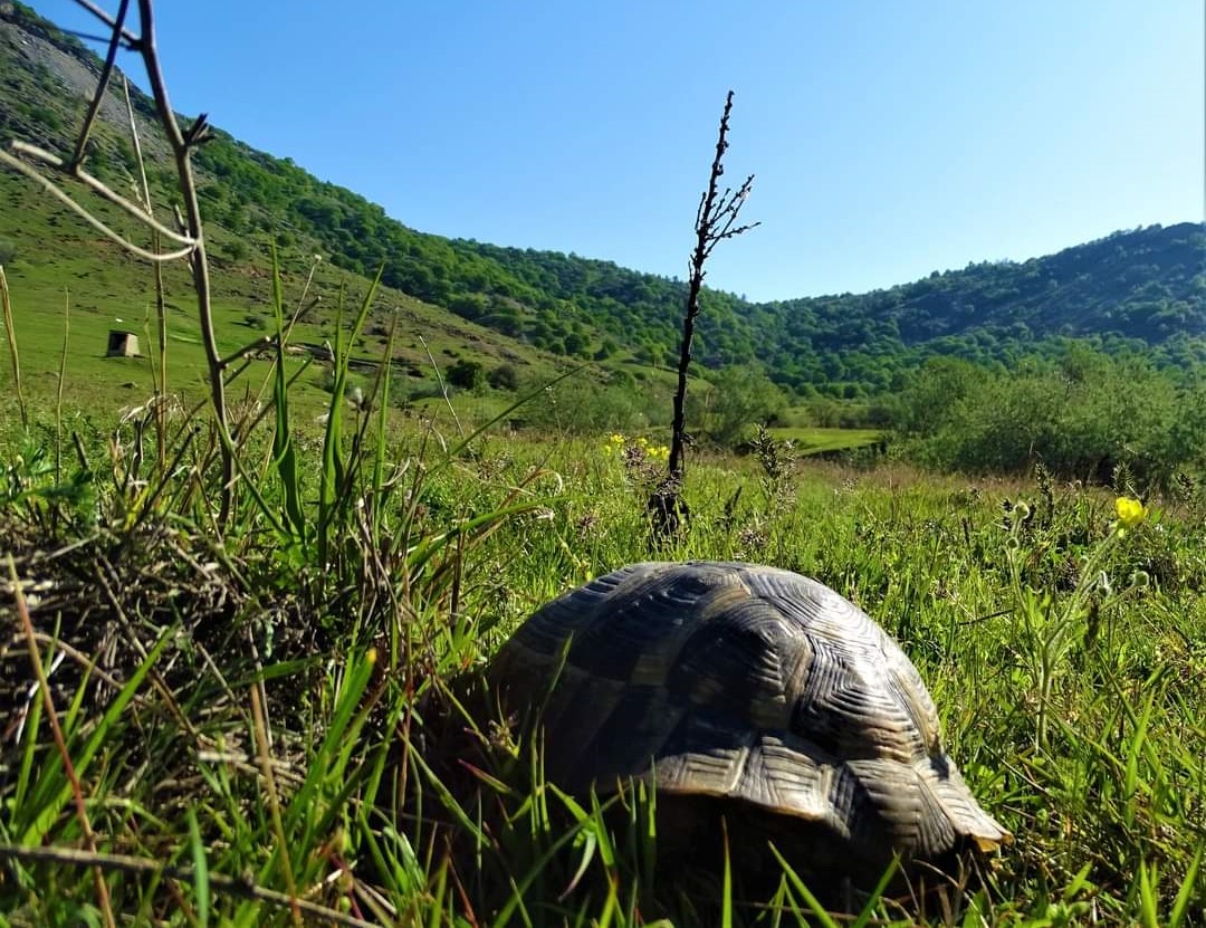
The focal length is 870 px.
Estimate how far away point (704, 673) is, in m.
0.464
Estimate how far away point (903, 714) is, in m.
0.464
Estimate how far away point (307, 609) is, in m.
0.446
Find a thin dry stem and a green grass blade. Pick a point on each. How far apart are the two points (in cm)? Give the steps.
Thin dry stem: pixel (273, 796), depth: about 29.3 cm
Green grass blade: pixel (283, 418), depth: about 45.6 cm
Gap across the image: about 14.8 cm
Depth gap = 45.6 - 29.3 = 16.3 cm
Distance = sqrt(gap across the image^2 + depth gap^2) = sqrt(14.8^2 + 16.3^2) = 22.0 cm
